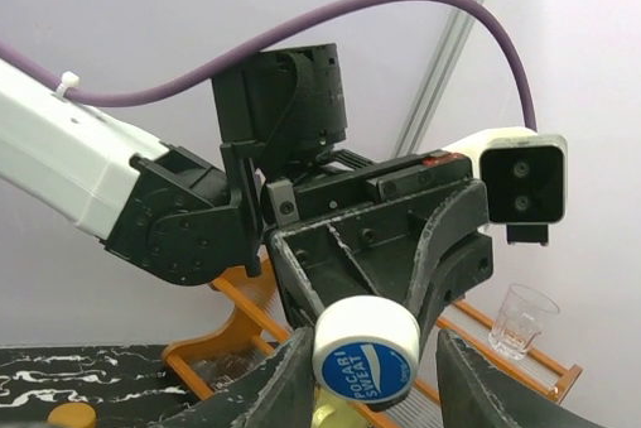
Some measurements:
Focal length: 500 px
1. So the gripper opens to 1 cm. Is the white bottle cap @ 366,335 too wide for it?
yes
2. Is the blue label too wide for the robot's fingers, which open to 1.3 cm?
yes
